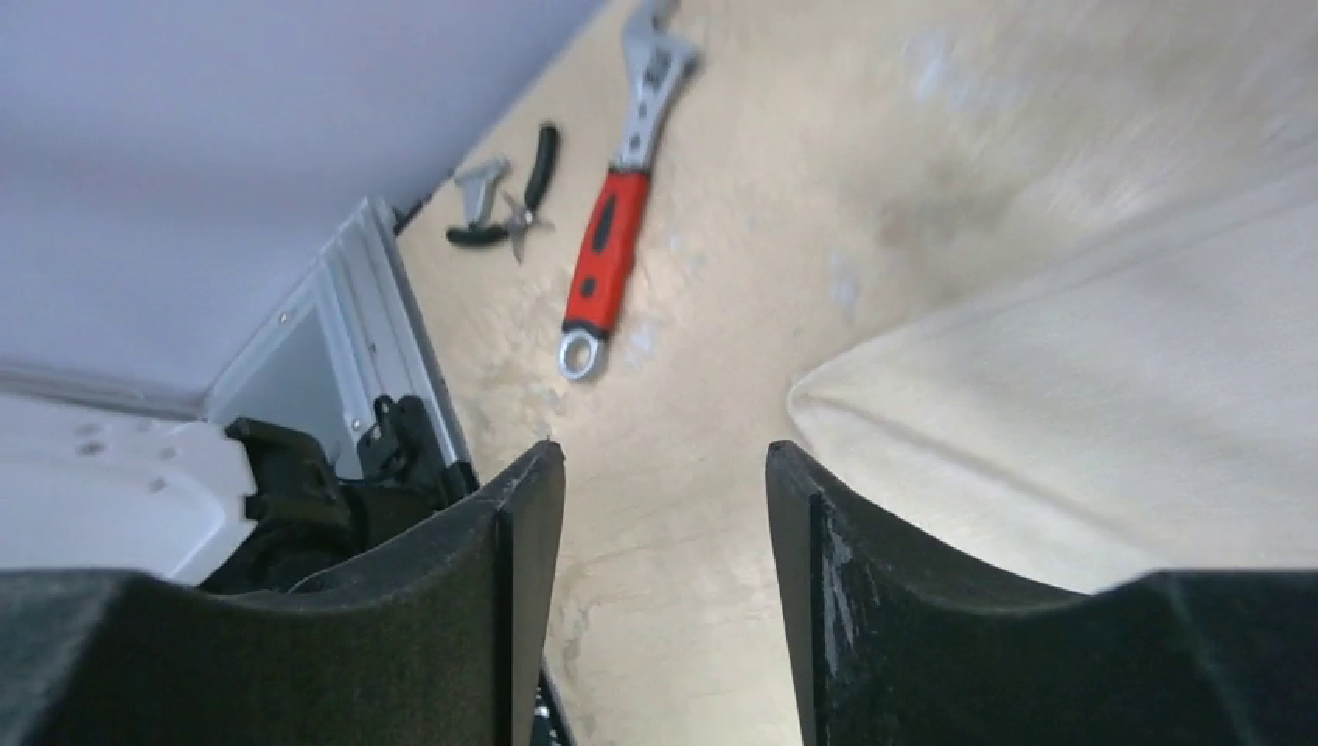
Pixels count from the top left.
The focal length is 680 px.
- What's the depth to the red handle in cm? No need to be exact.
- approx. 40 cm
- Actual length of the red handle, please. Measure in cm. No need to be exact.
- approx. 10 cm
